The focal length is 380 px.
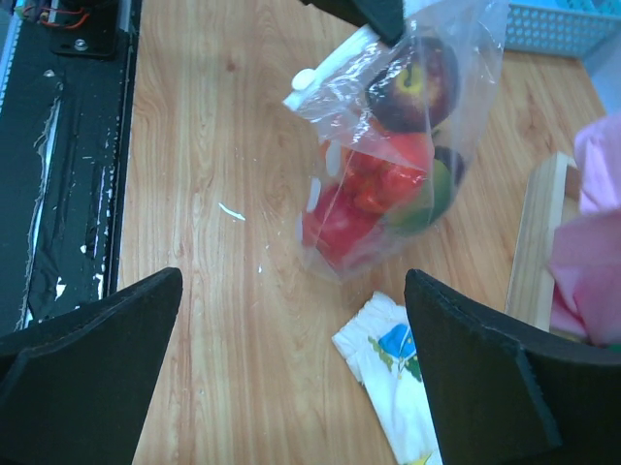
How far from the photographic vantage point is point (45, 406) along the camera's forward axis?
0.074 metres

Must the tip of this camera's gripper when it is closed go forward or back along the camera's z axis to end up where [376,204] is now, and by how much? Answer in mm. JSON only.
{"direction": "forward", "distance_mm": 128}

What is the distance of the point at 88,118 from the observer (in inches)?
16.60

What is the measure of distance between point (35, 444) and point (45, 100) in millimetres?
459

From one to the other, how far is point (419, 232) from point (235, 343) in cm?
20.0

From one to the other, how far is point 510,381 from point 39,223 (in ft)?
1.385

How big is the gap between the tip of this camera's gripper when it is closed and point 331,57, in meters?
0.149

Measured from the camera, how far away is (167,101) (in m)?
0.451

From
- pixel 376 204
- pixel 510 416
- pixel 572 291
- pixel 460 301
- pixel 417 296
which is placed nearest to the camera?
pixel 510 416

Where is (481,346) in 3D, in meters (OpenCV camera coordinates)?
(0.040, 0.027, 0.086)

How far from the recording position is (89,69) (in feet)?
1.462

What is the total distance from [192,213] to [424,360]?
32.5 centimetres

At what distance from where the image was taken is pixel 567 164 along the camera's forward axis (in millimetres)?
467

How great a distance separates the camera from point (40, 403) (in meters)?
0.072

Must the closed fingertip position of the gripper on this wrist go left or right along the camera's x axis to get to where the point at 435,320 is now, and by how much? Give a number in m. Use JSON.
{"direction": "right", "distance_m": 0.046}

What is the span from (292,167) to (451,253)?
21.4 cm

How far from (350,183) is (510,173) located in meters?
0.344

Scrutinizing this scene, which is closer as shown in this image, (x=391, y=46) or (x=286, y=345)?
(x=391, y=46)

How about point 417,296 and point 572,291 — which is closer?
point 417,296

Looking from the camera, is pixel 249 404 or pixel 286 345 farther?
pixel 286 345

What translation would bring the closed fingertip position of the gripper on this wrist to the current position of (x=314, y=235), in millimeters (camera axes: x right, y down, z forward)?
(13, -14, 181)

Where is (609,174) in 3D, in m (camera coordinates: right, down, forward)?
(0.199, -0.036, 0.246)

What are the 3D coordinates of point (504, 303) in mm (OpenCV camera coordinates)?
(227, 85, 433)

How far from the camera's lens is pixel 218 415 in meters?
0.334

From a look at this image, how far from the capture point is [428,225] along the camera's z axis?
32.2cm

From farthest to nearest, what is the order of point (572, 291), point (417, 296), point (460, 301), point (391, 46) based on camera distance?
1. point (572, 291)
2. point (391, 46)
3. point (417, 296)
4. point (460, 301)

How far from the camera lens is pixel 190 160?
426mm
